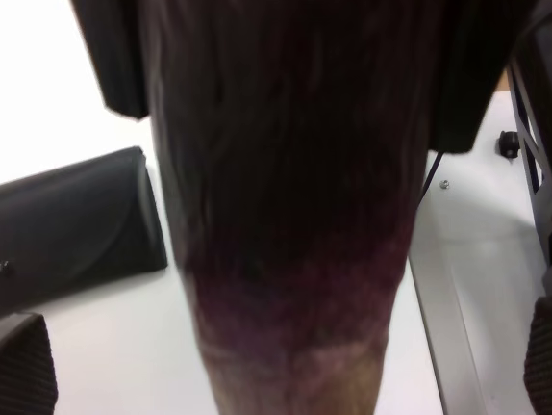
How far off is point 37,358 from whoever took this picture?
11 centimetres

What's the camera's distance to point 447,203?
49 centimetres

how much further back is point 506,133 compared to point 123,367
19 centimetres

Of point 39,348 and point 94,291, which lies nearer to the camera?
Point 39,348

